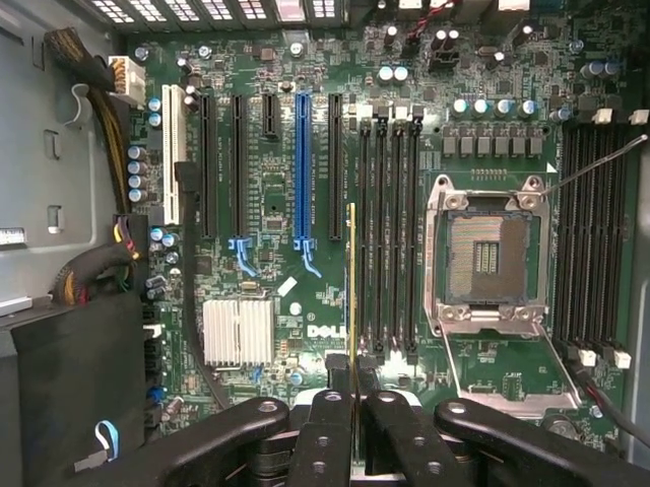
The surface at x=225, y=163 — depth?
258mm
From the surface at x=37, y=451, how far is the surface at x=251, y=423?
130mm
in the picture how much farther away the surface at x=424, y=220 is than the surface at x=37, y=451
90mm
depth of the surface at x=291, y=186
258mm
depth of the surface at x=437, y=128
248mm
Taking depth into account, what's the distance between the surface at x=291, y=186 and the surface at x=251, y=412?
179mm
